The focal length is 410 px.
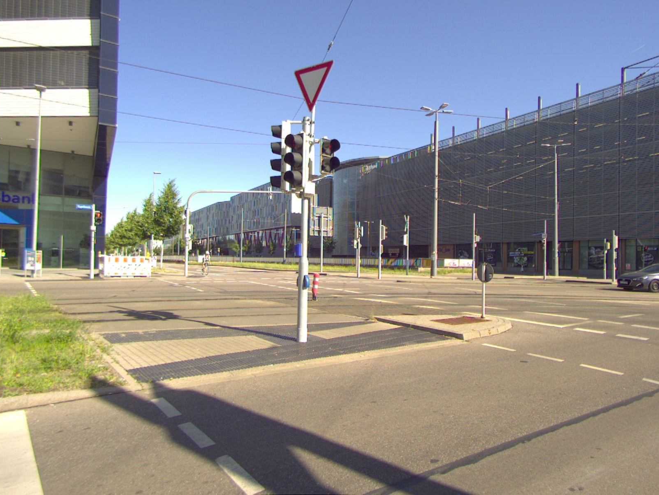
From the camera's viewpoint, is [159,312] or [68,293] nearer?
[159,312]

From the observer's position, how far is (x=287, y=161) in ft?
20.5

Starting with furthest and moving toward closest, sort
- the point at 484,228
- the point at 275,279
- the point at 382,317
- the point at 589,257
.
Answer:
1. the point at 484,228
2. the point at 589,257
3. the point at 275,279
4. the point at 382,317

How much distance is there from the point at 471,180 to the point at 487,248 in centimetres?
1475

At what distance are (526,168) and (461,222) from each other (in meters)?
13.3

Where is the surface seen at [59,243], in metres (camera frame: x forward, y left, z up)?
(28.69, 19.77, 0.30)

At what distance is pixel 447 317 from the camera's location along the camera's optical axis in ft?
28.3

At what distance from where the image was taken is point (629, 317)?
1011 cm

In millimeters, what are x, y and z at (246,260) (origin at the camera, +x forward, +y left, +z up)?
(51563, 10661, -1674)

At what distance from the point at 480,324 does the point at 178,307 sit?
664 cm

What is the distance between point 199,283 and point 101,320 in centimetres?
980

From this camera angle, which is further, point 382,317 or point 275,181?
point 382,317

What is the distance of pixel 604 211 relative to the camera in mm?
54449

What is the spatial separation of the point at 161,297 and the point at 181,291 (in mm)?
1905

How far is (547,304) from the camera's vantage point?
1220 cm

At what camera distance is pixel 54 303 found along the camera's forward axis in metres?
9.66

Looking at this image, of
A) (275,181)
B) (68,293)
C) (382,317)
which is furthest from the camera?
(68,293)

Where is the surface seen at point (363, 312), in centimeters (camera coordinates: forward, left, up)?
(962, -80, -147)

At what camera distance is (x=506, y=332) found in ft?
25.1

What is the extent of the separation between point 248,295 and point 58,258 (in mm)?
23246

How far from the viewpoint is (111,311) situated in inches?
337

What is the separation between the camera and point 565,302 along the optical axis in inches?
505

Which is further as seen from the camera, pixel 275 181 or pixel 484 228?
pixel 484 228
